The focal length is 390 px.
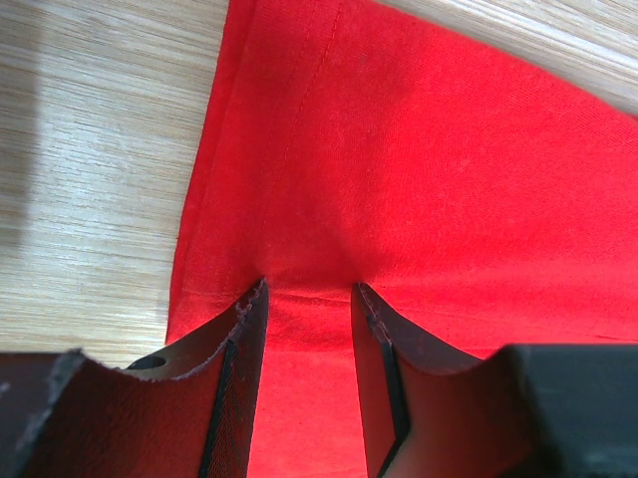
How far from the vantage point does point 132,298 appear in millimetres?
145

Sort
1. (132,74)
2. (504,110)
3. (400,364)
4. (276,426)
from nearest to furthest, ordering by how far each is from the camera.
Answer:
1. (400,364)
2. (132,74)
3. (504,110)
4. (276,426)

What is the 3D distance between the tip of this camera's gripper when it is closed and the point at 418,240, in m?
0.04

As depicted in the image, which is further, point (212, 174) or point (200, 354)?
point (212, 174)

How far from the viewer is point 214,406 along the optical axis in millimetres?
68

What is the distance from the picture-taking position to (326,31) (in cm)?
11.1

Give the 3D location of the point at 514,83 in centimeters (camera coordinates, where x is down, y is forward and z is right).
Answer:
(-5.2, 12.7, 6.4)

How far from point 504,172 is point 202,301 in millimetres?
124

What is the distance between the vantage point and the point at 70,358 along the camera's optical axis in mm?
34

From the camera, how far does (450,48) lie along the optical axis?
118mm

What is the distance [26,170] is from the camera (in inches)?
4.55

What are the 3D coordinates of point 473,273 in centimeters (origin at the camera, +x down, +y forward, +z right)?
(1.3, 16.1, 6.3)

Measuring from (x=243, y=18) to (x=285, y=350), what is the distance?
127 millimetres

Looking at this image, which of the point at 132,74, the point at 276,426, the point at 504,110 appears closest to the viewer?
the point at 132,74

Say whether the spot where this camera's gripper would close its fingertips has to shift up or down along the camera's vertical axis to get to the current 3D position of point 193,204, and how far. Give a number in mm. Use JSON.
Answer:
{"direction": "up", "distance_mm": 30}

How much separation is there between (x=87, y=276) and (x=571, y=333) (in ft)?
0.73

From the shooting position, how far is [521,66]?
12.4 centimetres

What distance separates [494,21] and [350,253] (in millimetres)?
89

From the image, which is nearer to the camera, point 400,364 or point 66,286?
point 400,364

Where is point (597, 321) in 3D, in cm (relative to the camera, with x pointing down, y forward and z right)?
(4.1, 19.7, 14.2)

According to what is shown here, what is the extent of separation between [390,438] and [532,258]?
0.12m

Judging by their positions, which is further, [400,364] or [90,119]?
[90,119]

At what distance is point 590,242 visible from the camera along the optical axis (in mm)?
167

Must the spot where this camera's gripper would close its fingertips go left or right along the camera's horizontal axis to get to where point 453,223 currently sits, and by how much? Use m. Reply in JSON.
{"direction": "right", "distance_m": 0.055}

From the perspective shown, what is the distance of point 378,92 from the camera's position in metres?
0.12

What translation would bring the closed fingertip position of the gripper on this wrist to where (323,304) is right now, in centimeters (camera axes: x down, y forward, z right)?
(0.8, 1.1, 0.5)
